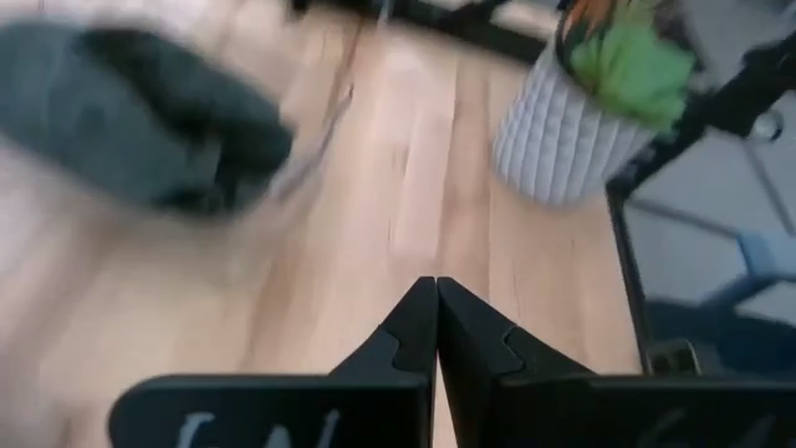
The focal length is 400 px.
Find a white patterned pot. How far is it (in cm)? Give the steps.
Position in the image: (565, 143)
Edge pixels: (516, 100), (607, 179)
Size in pixels = √((607 − 516)² + (179 − 100)²) = 121 px
Actual size ≈ 11.6 cm
Distance = focal length × actual size ÷ size in pixels = 400 × 11.6 ÷ 121 = 38.3 cm
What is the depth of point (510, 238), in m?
0.390
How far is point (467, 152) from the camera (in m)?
0.443
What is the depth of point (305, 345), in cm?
28.4
